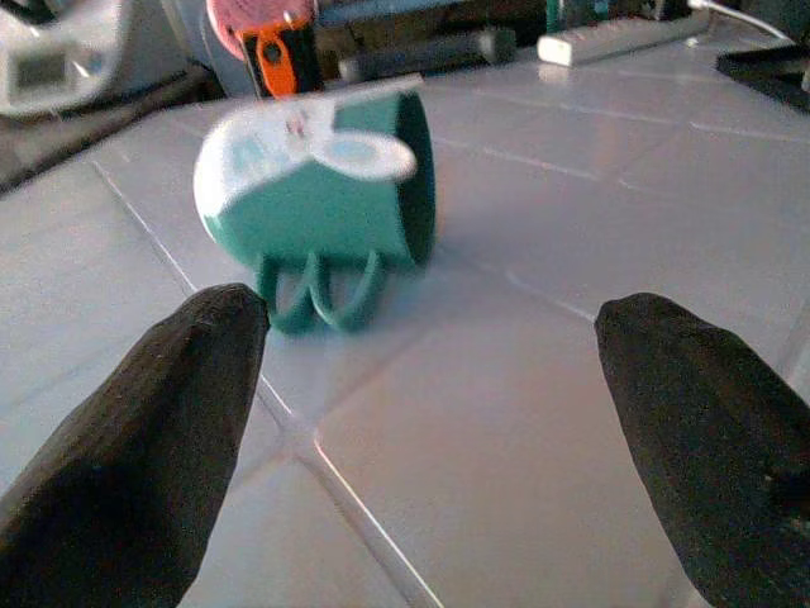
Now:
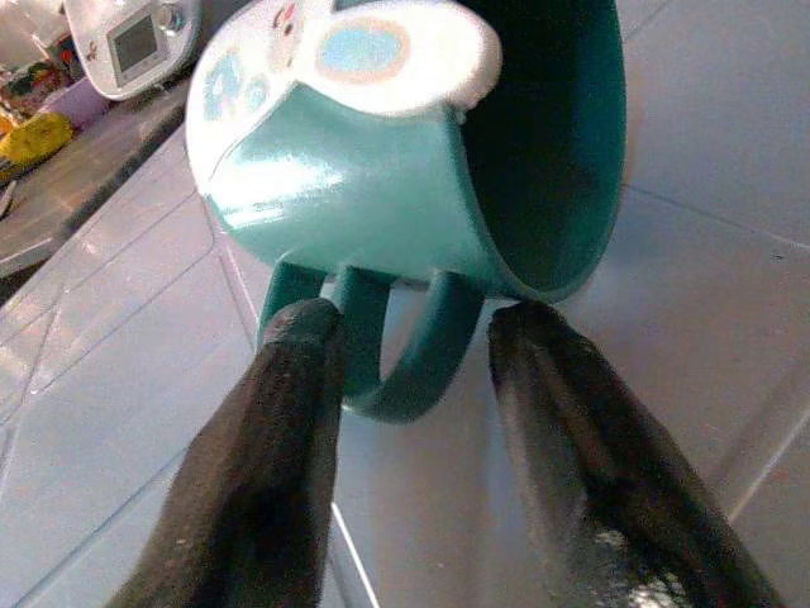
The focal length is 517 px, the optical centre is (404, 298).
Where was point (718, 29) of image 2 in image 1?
[471, 177]
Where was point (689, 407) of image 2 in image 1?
[422, 303]
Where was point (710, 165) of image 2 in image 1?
[453, 230]
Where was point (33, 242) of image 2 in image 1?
out of view
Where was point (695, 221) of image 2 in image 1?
[442, 249]
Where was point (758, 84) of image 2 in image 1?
[480, 203]
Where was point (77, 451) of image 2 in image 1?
[24, 344]
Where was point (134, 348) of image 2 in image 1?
[65, 291]
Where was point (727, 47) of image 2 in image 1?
[473, 185]
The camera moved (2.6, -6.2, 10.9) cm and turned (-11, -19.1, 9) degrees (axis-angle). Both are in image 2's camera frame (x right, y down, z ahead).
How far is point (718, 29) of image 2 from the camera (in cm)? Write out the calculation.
In image 1: (471, 177)
Lens distortion: small
Corrected for the turn = (471, 177) rotated by (11, 19.1, -9) degrees = (641, 20)
Parallax in x = 641 - 718 = -77 px
Pixels from centre = 641 - 404 = 237 px
Depth = (focal length × move right - pixels from centre × move ahead) / parallax = (517 × 2.6 - 237 × 10.9) / (-77) = (1344.2 - 2583.3) / (-77) = -1239.1 / (-77) = 16.1 cm
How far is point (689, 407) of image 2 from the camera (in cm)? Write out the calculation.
In image 1: (422, 303)
Lens distortion: small
Corrected for the turn = (422, 303) rotated by (11, 19.1, -9) degrees = (598, 181)
Parallax in y = 181 - 407 = -226 px
Pixels from centre = 181 - 298 = -117 px
Depth = (focal length × move down - pixels from centre × move ahead) / parallax = (517 × (-6.2) - (-117) × 10.9) / (-226) = (-3205.4 - (-1275.3)) / (-226) = -1930.1 / (-226) = 8.5 cm
